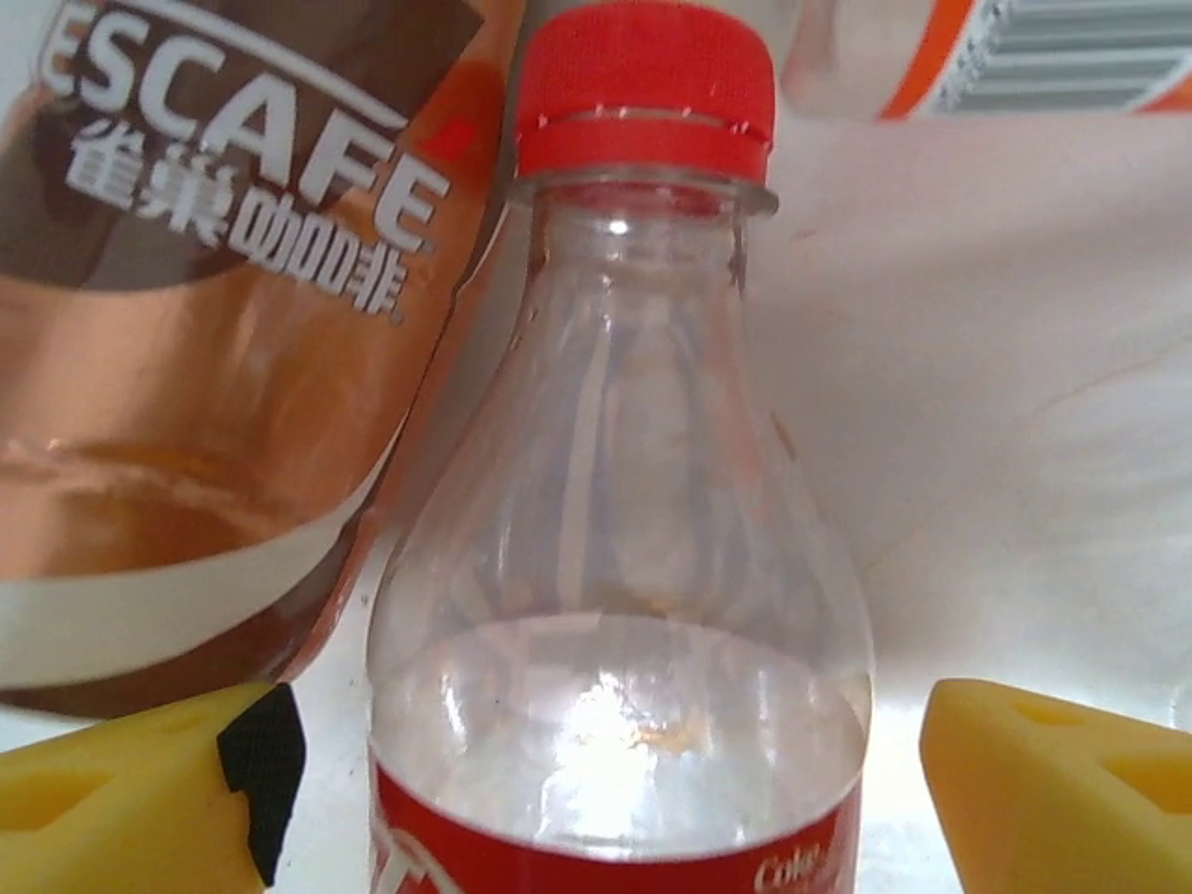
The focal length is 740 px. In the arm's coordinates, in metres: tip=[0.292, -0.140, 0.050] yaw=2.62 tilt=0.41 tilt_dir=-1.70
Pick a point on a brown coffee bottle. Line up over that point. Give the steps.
Brown coffee bottle: pixel (226, 334)
Going straight down, the gripper lands at: (609, 718)
Offset right in the picture ≈ -0.037 m
Offset up in the picture ≈ 0.048 m
Picture right, in the arm's axes = (cos(yaw), sin(yaw)) = (cos(2.62), sin(2.62)) = (-0.867, 0.498)
Picture up, in the arm's axes = (-sin(yaw), cos(yaw)) = (-0.498, -0.867)
Move = offset right × picture right + offset up × picture up = -0.037 × (-0.867, 0.498) + 0.048 × (-0.498, -0.867) = (0.008, -0.060) m
Target = tip + move = (0.292, -0.140) + (0.008, -0.060) = (0.300, -0.200) m
Distance to move = √(0.008² + (-0.060)²) = 0.061 m
Lined up already (within 0.02 m)? 0.061 ≥ 0.02, so no
